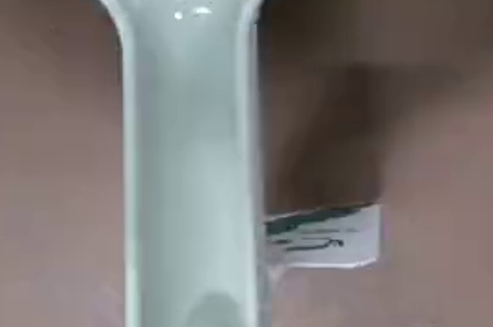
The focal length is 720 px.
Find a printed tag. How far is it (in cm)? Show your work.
Pixel: (322, 238)
Endpoints: (322, 209), (327, 266)
Apparent span = sqrt((327 - 322)^2 + (266 - 209)^2) = 57 px
Actual span ≈ 1.9 cm
Distance from the camera = focal length * actual span / apparent span = 720 * 1.9 / 57 = 24.0 cm
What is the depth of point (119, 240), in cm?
24.0
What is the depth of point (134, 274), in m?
0.149
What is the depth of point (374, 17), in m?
0.215
